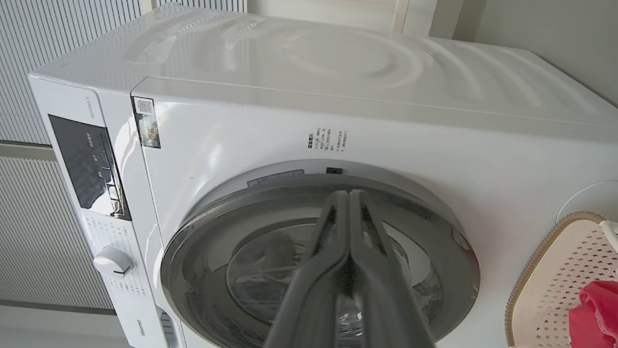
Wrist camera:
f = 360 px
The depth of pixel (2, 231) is 1662mm.
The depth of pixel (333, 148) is 421mm.
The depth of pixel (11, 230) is 1655mm.
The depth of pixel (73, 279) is 1844mm.
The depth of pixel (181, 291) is 520mm.
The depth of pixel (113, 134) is 434mm.
